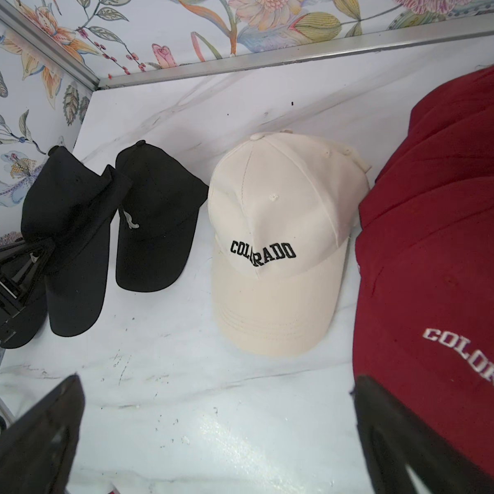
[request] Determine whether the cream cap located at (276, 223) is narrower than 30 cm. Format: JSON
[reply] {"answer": true}
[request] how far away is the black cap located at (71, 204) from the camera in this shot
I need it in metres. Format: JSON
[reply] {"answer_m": 0.31}
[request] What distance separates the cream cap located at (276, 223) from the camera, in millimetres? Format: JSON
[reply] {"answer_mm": 275}
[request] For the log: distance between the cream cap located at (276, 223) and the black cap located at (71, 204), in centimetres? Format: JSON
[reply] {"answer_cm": 23}
